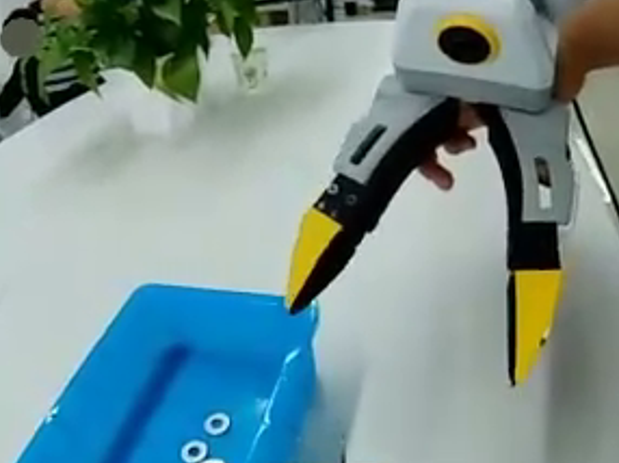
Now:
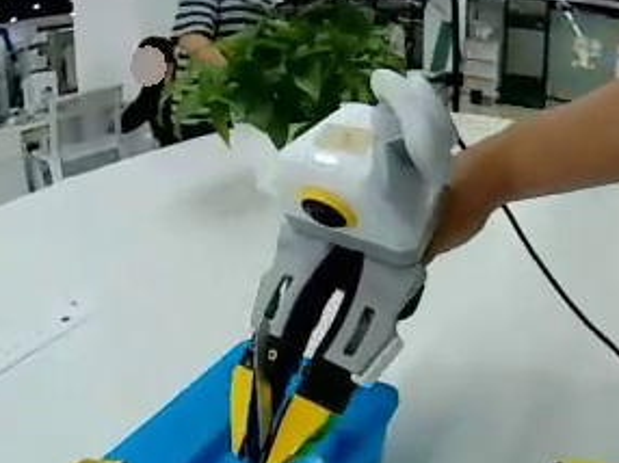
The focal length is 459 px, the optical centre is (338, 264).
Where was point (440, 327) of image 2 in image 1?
hidden
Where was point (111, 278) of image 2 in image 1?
[4, 262]
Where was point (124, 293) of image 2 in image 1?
[19, 274]
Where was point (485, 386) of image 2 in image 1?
[411, 281]
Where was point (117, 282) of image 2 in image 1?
[11, 264]
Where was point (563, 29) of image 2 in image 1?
out of view
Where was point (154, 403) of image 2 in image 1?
[68, 382]
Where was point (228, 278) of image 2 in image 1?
[119, 229]
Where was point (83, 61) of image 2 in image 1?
out of view
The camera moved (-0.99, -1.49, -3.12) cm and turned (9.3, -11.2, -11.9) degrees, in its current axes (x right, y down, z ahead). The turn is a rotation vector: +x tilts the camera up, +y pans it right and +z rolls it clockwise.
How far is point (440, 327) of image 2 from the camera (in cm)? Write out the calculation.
Same point in image 1: hidden, so can't triangulate
Depth ≈ 42.7 cm
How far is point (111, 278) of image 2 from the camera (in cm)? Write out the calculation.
Same point in image 1: (4, 262)
Lens distortion: too large to triangulate
Depth ≈ 51.6 cm
